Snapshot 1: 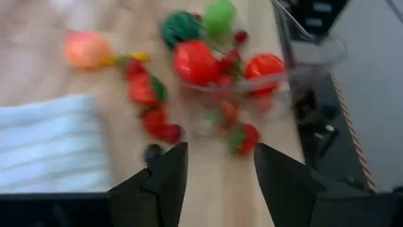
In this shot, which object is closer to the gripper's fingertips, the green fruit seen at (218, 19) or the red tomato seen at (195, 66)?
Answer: the red tomato
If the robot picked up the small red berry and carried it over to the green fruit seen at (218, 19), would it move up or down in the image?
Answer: up
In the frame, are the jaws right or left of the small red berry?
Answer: right
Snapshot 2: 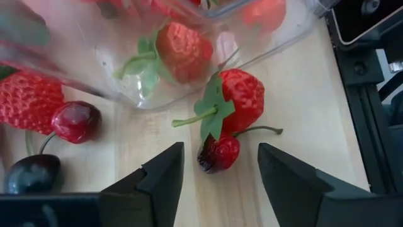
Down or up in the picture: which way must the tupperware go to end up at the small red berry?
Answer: down
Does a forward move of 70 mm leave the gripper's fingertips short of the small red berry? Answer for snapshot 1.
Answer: yes
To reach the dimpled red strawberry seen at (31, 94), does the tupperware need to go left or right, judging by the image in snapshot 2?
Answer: left
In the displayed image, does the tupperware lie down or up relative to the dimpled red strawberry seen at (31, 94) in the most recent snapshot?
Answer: up
